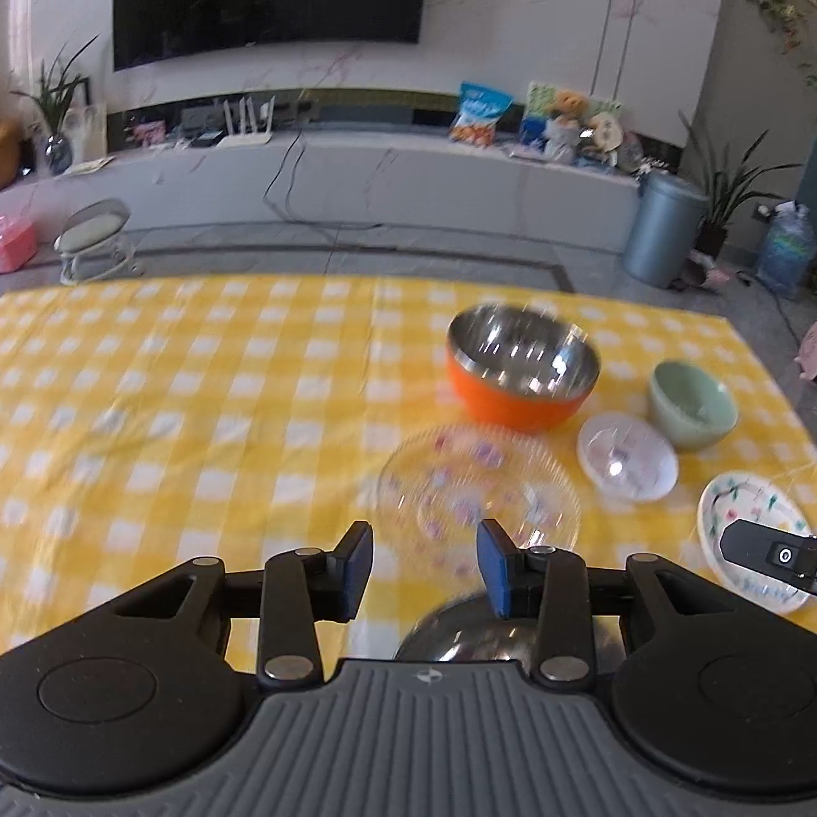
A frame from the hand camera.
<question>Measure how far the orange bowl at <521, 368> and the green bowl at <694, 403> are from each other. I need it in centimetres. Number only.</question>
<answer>18.2</answer>
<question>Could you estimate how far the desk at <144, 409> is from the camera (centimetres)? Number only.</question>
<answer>35.4</answer>
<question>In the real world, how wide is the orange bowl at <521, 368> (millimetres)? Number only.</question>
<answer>112</answer>
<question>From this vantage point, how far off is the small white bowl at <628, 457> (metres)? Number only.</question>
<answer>0.371</answer>
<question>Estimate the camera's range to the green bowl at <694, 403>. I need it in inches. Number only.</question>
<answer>15.7</answer>
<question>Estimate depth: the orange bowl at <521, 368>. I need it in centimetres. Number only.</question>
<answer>38.2</answer>
